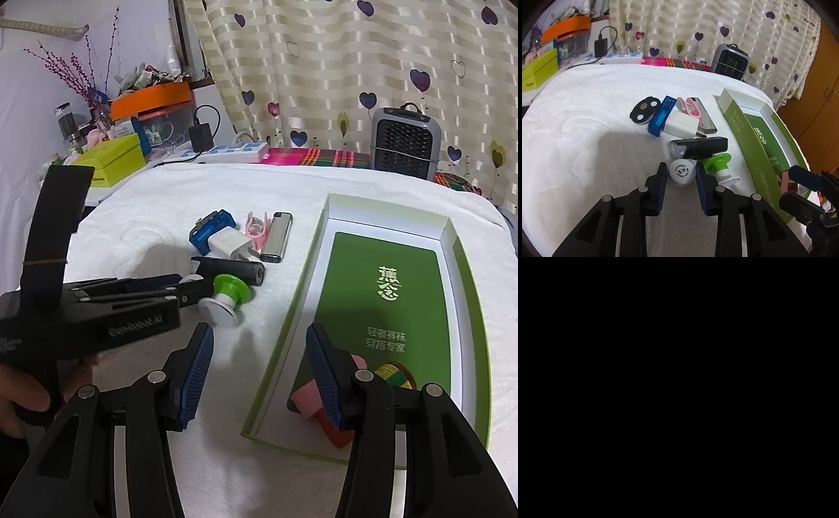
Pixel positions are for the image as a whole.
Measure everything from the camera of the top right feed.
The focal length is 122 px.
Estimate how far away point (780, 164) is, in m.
0.17
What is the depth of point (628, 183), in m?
0.10
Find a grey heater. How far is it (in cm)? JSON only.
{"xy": [732, 61], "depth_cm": 30.5}
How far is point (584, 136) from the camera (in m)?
0.12
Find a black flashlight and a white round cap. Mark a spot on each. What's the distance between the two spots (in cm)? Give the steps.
Black flashlight: at (700, 147), depth: about 12.7 cm
White round cap: at (682, 171), depth: about 10.7 cm
Difference across the image: about 2.8 cm
Depth difference = 12.7 - 10.7 = 2.0 cm
Straight-line distance = sqrt(difference across the image^2 + depth difference^2) = sqrt(2.8^2 + 2.0^2) = 3.4 cm
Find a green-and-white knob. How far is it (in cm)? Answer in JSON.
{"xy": [719, 166], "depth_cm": 11.4}
